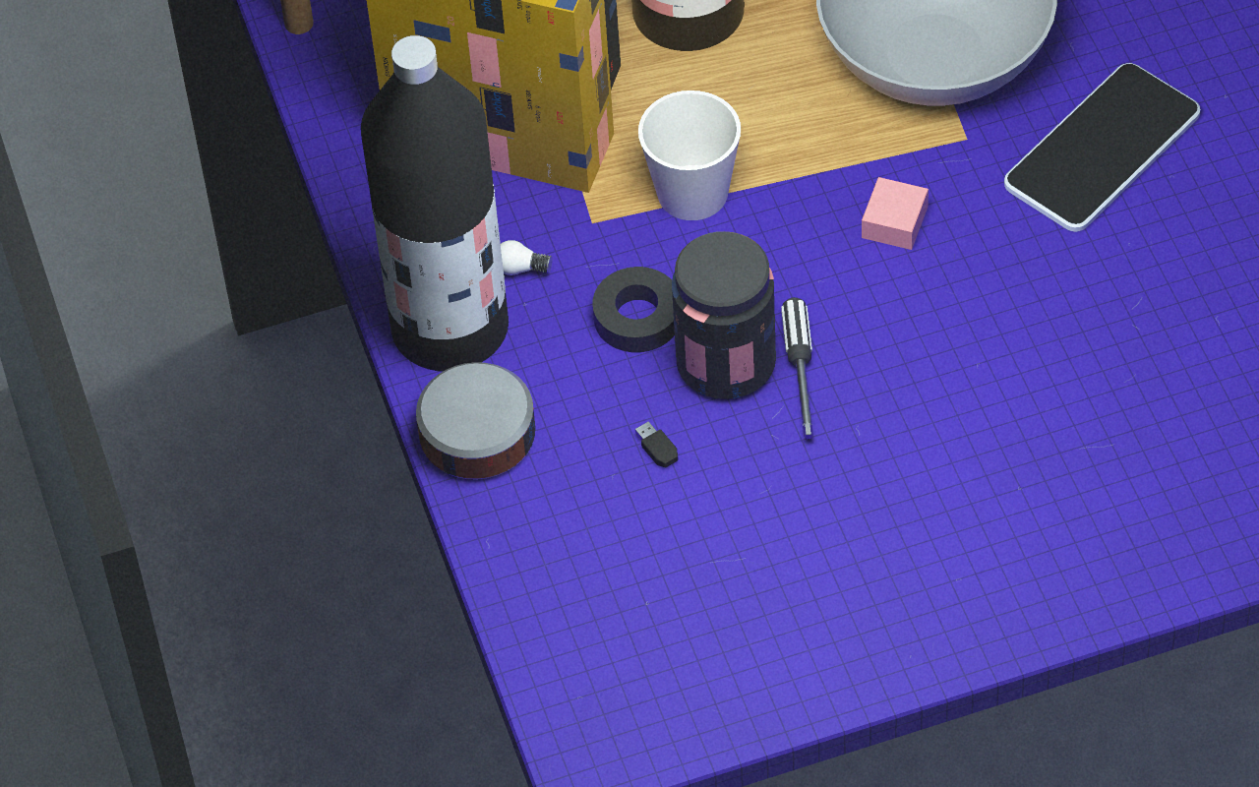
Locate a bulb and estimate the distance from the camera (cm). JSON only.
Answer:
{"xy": [522, 259], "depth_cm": 311.6}

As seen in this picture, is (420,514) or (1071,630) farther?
(420,514)

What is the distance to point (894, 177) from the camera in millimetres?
3172

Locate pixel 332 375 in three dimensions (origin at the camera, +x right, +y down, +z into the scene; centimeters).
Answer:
(-29.9, -1.8, 422.3)

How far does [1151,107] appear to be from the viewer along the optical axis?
3.19m

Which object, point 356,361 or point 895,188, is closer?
point 895,188

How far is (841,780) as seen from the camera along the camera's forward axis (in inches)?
154.40

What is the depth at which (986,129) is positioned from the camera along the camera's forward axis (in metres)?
3.19

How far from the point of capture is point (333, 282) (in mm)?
4240

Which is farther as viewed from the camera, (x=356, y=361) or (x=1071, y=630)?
(x=356, y=361)

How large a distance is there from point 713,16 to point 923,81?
169 mm

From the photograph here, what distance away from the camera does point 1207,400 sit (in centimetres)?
303.9

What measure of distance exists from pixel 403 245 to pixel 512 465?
0.18 m

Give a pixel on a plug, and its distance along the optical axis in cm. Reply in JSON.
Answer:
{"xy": [657, 445], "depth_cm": 302.6}

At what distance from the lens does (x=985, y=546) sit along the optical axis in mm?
2973

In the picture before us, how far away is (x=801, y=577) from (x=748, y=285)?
0.21 m

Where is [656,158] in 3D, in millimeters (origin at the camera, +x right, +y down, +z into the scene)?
(20, -174, 3096)

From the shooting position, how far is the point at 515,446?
301.0 centimetres

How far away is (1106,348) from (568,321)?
0.40 m
